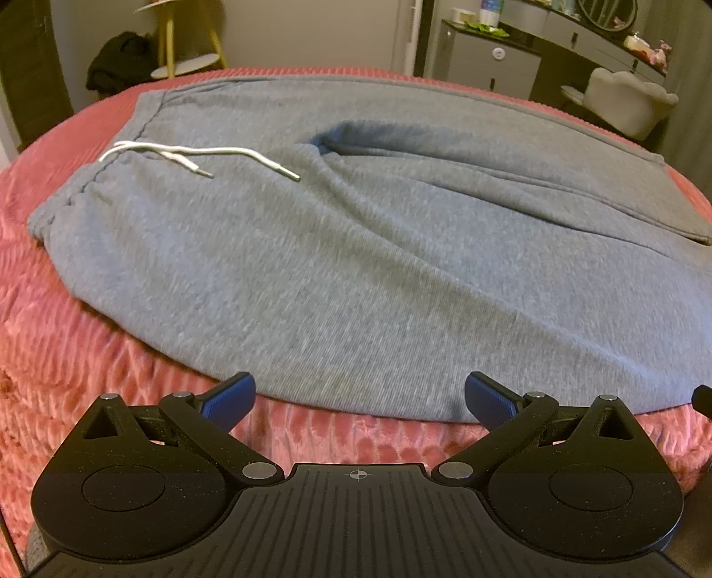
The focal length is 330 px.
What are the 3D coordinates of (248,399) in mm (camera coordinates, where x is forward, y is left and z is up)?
(120, 43, -42)

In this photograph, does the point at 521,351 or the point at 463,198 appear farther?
the point at 463,198

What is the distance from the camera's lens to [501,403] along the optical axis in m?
0.100

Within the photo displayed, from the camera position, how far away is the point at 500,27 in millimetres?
1108

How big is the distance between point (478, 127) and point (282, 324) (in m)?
0.273

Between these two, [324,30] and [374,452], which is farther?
[324,30]

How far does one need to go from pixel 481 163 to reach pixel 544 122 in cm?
14.3

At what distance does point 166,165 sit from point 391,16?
5.641 feet

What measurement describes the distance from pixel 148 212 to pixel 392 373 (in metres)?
0.232

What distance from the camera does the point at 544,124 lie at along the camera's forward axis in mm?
313

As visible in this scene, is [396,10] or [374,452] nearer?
[374,452]

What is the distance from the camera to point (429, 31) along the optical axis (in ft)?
3.716

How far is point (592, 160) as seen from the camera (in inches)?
11.96

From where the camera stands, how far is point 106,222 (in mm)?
223

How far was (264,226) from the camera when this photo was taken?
232 millimetres

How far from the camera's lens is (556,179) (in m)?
0.274

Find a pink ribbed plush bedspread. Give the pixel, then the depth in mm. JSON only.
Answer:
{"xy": [80, 364], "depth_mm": 157}

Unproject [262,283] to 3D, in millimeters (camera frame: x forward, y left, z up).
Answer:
(204, 61, 6)
